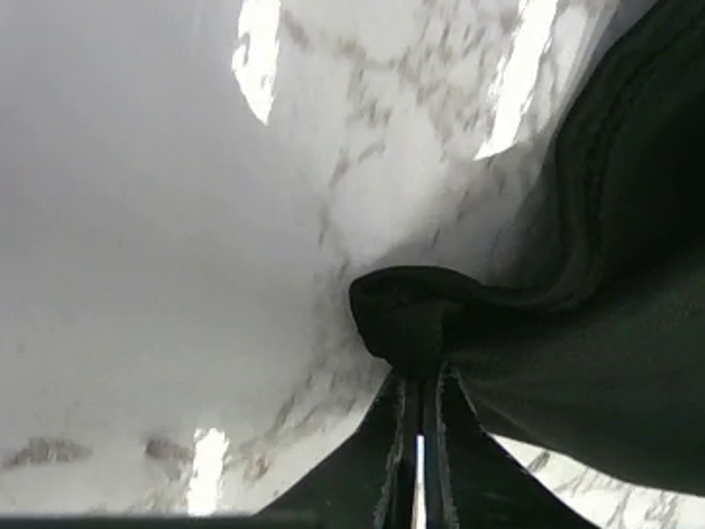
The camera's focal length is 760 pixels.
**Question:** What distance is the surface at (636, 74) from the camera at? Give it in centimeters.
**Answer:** 13.1

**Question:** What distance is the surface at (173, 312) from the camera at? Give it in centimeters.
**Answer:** 12.3

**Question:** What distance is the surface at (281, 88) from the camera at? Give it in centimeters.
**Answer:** 11.2

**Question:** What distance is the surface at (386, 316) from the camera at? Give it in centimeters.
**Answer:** 13.6

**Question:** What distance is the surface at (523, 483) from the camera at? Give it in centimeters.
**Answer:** 8.9

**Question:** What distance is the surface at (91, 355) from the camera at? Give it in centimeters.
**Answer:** 12.2

